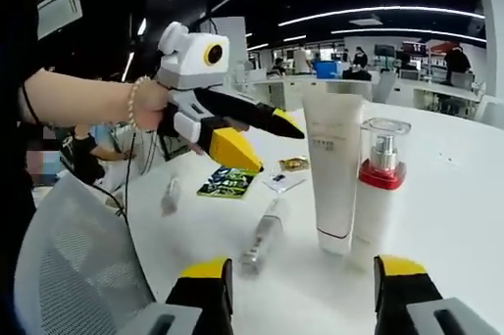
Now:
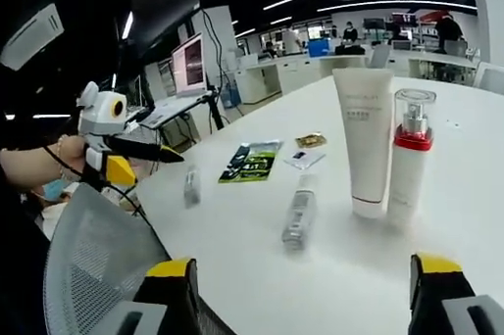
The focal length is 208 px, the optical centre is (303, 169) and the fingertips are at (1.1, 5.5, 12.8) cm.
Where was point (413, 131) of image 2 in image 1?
[380, 167]
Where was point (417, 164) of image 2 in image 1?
[382, 202]
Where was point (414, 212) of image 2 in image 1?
[377, 251]
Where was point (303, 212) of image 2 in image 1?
[264, 238]
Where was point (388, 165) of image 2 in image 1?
[354, 199]
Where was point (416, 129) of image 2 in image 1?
[383, 165]
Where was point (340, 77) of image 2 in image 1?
[309, 102]
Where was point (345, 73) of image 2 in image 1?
[315, 98]
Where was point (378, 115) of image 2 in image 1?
[343, 145]
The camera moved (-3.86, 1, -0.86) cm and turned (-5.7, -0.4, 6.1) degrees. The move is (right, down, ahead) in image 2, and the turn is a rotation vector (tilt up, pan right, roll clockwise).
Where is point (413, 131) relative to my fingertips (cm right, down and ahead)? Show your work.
Match in image 1: (380, 167)
Lens distortion: too large to triangulate
Depth by eye ≈ 16.9 cm
Right of the camera ≈ 10.1 cm
Down from the camera ≈ -3.4 cm
From the fingertips = (right, down, depth) - fingertips = (10.1, -3.4, 16.9) - (1.1, 5.5, 12.8) = (9.0, -8.9, 4.1) cm
Would closing now pinch that exact spot? no
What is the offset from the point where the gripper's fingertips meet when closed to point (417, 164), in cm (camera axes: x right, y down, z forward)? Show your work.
Match in image 1: (382, 202)
Lens distortion: too large to triangulate
Depth by eye ≈ 17.5 cm
Right of the camera ≈ 10.8 cm
Down from the camera ≈ -0.5 cm
From the fingertips = (right, down, depth) - fingertips = (10.8, -0.5, 17.5) - (1.1, 5.5, 12.8) = (9.7, -6.0, 4.7) cm
Would closing now pinch that exact spot? no
